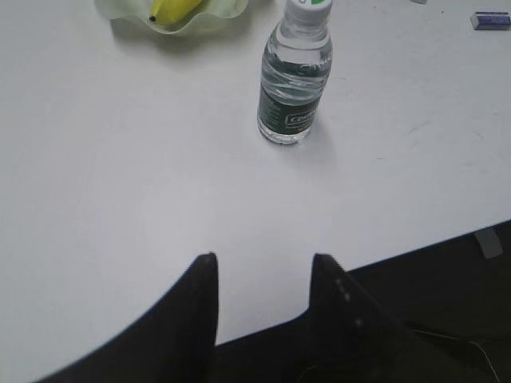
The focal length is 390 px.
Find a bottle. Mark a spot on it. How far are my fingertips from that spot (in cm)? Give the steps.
Where the fingertips would meet: pixel (264, 292), depth ≈ 12.0 cm
Bottle: pixel (295, 76), depth ≈ 31.3 cm
Forward = object depth - fingertip depth = 31.3 - 12.0 = 19.3 cm
Right of the fingertips ≈ 2.9 cm
Down from the fingertips ≈ -11.5 cm
Total distance = sqrt(forward^2 + right^2 + down^2) = sqrt(19.3^2 + 2.9^2 + (-11.5)^2) = 22.7 cm
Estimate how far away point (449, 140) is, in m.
0.42
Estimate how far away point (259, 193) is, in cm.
39.2
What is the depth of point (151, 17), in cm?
41.0
